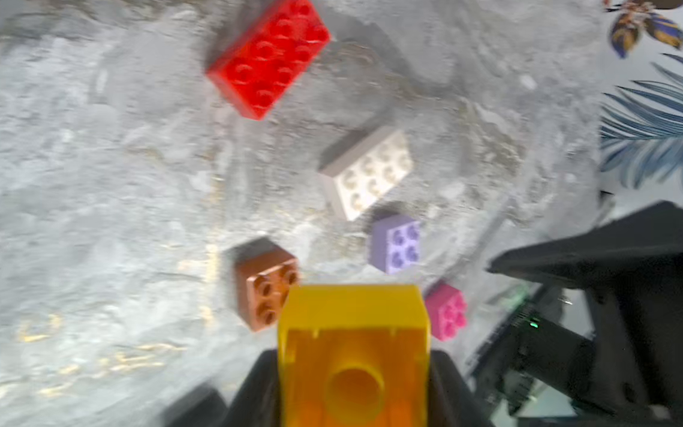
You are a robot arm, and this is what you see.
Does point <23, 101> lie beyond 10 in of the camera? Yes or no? no
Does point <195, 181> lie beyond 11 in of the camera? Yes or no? no
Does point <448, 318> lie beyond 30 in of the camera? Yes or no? no
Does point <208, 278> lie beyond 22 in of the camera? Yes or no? no
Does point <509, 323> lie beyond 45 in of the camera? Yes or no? no
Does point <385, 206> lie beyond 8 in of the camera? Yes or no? yes
